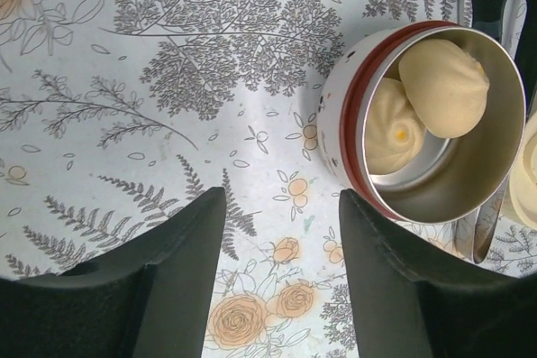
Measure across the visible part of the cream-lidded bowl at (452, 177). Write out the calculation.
Actual size ≈ 12.4 cm
Opposite edges: (320, 104), (521, 136)
Apparent size = √((521 - 320)² + (136 - 104)²) = 204 px
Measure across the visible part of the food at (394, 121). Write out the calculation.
Actual size ≈ 5.3 cm
Opposite edges: (394, 80), (394, 171)
Apparent size = 171 - 80 = 91 px
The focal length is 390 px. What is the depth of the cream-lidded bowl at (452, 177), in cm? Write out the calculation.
Distance = focal length · actual size / apparent size = 390 · 12.4 / 204 = 23.7 cm
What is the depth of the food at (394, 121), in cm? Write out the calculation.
Distance = focal length · actual size / apparent size = 390 · 5.3 / 91 = 22.7 cm
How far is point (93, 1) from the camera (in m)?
0.19
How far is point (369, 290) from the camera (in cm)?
9.2
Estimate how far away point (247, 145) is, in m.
0.23
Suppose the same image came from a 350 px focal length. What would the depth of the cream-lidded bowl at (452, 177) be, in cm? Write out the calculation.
Distance = focal length · actual size / apparent size = 350 · 12.4 / 204 = 21.3 cm
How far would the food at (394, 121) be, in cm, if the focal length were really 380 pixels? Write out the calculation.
Distance = focal length · actual size / apparent size = 380 · 5.3 / 91 = 22.1 cm
